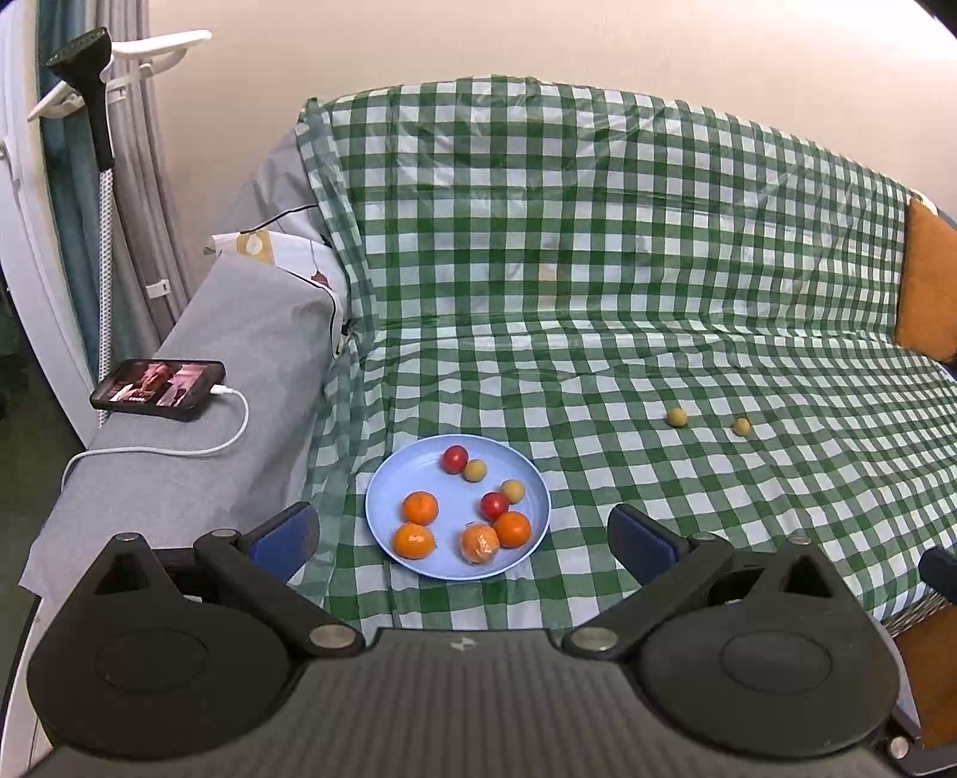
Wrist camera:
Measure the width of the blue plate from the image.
7.6 inches
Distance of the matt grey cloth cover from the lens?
17.9 inches
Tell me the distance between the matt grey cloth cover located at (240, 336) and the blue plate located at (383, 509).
9.9 inches
